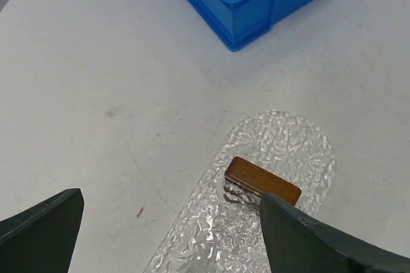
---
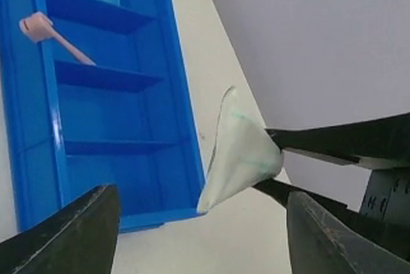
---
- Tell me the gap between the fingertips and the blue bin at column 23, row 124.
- 38.4 cm.
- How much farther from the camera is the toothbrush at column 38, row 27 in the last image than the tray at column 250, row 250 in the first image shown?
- 11.8 cm.
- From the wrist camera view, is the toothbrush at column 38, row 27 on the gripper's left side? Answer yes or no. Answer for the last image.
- Yes.
